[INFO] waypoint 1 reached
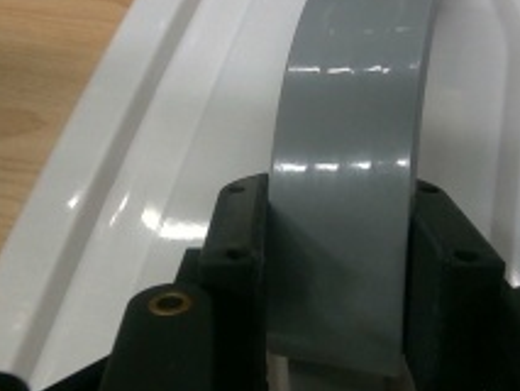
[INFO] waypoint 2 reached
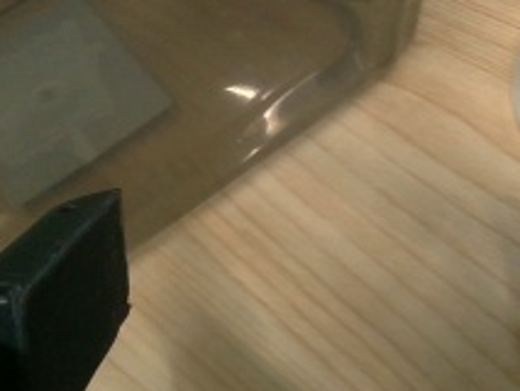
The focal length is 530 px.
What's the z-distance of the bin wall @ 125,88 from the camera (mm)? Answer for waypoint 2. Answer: 160 mm
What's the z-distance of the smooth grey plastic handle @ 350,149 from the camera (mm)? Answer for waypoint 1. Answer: 84 mm
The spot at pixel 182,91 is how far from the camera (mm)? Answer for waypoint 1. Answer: 156 mm
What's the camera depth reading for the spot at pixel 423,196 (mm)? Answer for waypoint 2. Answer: 124 mm
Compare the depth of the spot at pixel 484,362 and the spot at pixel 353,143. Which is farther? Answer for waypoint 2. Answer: the spot at pixel 353,143
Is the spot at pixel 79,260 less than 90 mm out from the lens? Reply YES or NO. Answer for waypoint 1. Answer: NO
